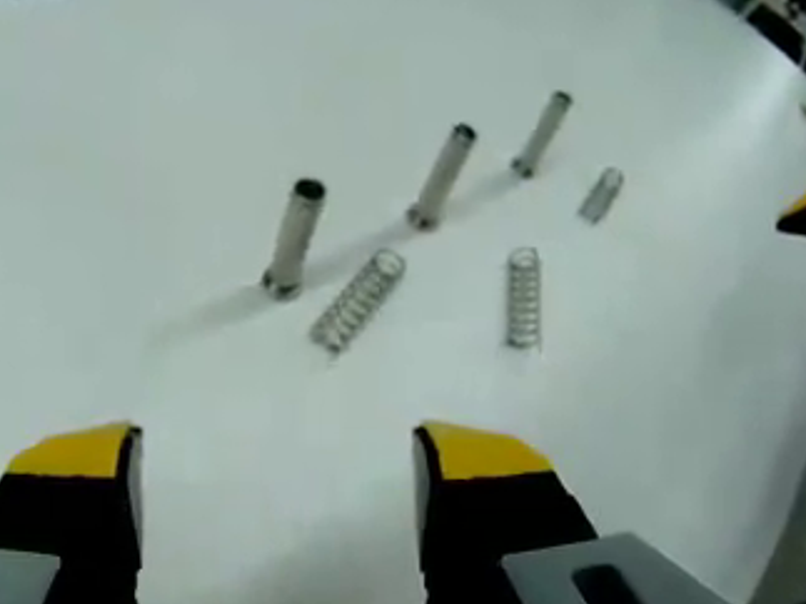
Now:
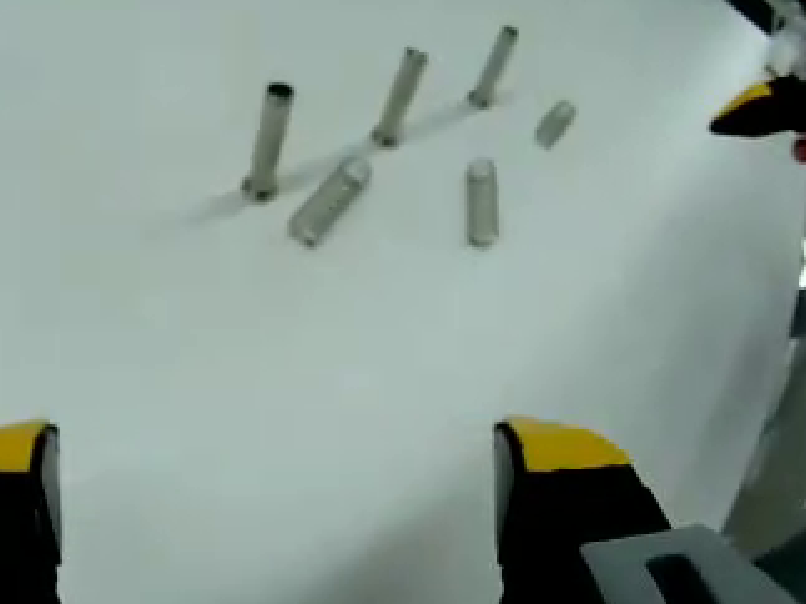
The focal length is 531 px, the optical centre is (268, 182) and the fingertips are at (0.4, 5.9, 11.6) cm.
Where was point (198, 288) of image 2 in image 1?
[209, 402]
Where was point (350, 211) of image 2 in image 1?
[381, 309]
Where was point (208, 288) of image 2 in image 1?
[220, 402]
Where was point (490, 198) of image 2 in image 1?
[532, 292]
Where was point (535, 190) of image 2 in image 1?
[579, 275]
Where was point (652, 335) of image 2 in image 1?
[691, 436]
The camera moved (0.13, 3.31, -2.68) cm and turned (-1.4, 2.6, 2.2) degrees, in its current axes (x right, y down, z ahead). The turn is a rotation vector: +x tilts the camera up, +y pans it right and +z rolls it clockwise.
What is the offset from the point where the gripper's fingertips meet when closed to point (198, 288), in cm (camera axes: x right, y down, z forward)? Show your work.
Same point in image 1: (209, 402)
Lens distortion: too large to triangulate
Depth ~ 20.4 cm
Right of the camera = (x - centre x) * depth / focal length = (198 - 268) * 20.4 / 531 = -2.7 cm
Down from the camera = (y - centre y) * depth / focal length = (288 - 182) * 20.4 / 531 = 4.1 cm
From the fingertips = (right, down, depth) - fingertips = (-2.7, 4.1, 20.4) - (0.4, 5.9, 11.6) = (-3.1, -1.8, 8.8) cm
Between the fingers? no
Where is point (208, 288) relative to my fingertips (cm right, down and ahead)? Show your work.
Same point in image 1: (220, 402)
Lens distortion: too large to triangulate
Depth ~ 20.4 cm
Right of the camera = (x - centre x) * depth / focal length = (208 - 268) * 20.4 / 531 = -2.3 cm
Down from the camera = (y - centre y) * depth / focal length = (288 - 182) * 20.4 / 531 = 4.1 cm
From the fingertips = (right, down, depth) - fingertips = (-2.3, 4.1, 20.4) - (0.4, 5.9, 11.6) = (-2.7, -1.8, 8.8) cm
Between the fingers? no
